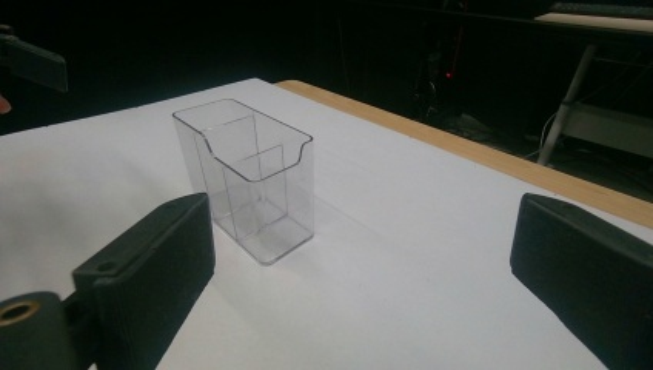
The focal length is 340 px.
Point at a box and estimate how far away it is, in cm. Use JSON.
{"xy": [259, 191], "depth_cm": 24.0}
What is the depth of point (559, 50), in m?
1.60
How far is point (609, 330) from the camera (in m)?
0.06
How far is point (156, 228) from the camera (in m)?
0.07
